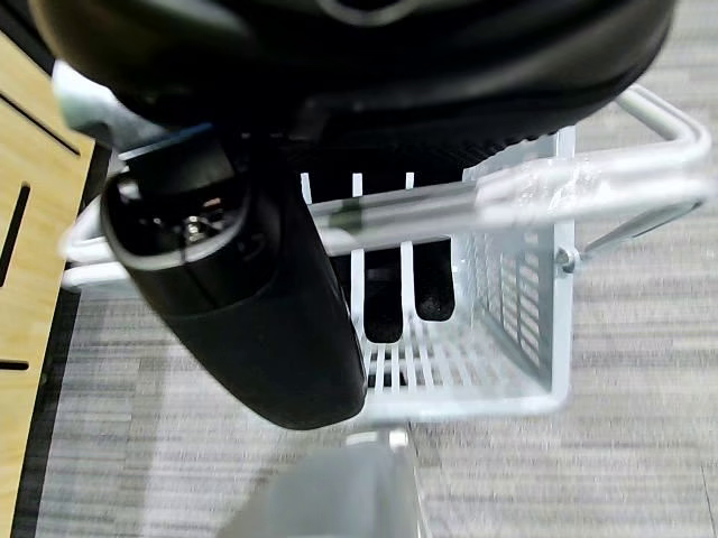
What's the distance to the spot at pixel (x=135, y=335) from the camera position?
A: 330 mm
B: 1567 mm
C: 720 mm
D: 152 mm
C
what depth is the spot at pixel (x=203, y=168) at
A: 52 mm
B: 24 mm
A
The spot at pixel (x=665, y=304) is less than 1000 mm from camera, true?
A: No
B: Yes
B
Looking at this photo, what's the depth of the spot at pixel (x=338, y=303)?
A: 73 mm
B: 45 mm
A
